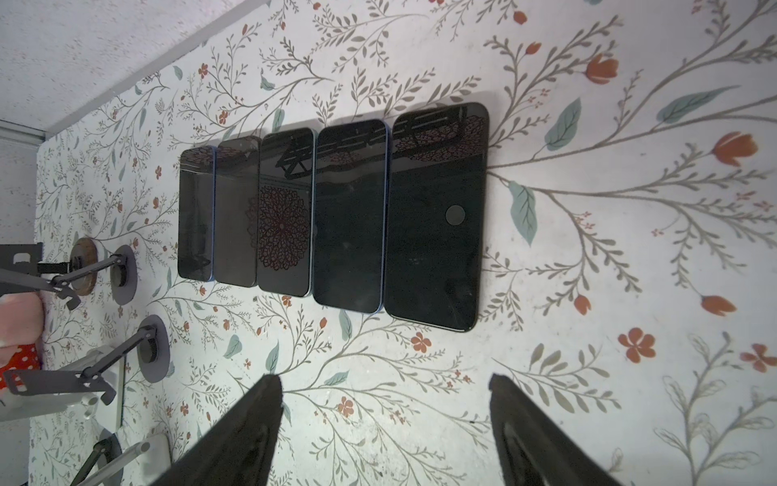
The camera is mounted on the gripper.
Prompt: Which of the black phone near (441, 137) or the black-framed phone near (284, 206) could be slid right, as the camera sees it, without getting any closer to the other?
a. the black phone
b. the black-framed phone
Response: a

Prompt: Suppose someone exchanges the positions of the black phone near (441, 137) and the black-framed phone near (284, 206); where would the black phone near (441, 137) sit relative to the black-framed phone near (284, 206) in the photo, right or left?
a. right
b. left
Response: b

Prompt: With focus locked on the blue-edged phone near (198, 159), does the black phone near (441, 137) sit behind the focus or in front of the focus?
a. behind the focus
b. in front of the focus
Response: b

